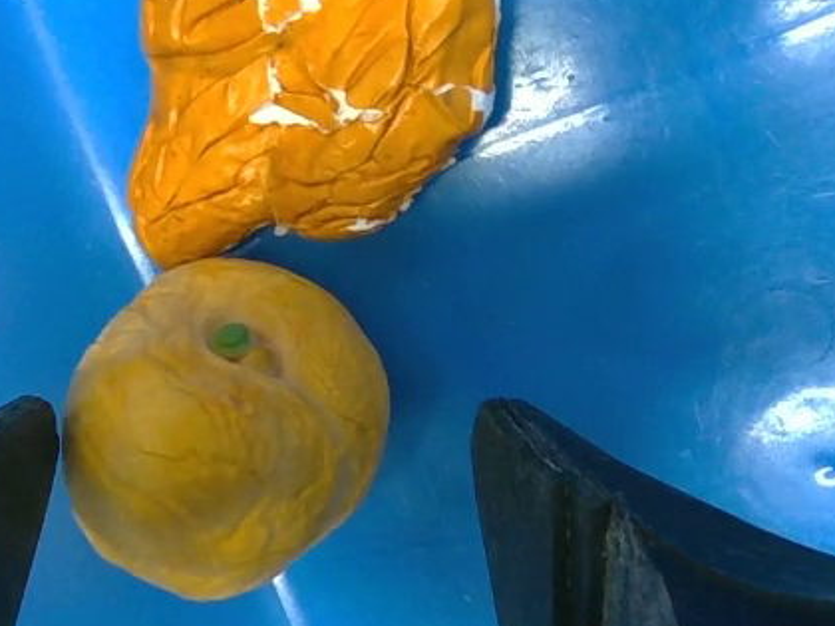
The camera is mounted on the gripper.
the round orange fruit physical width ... 60 mm
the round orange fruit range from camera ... 136 mm
